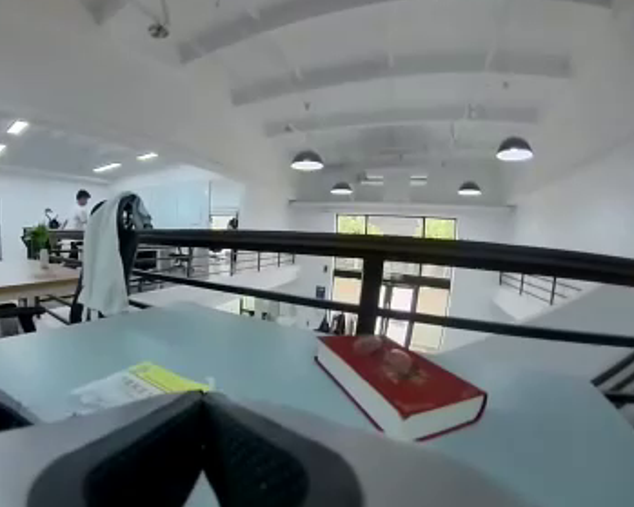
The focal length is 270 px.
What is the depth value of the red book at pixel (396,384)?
0.41 meters
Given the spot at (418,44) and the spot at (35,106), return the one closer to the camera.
The spot at (35,106)
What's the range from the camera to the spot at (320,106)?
4.99 meters
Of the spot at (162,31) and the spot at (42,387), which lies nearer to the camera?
The spot at (42,387)
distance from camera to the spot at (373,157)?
6.41 meters
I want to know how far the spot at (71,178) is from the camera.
4.28 meters
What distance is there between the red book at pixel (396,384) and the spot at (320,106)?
5.44 meters
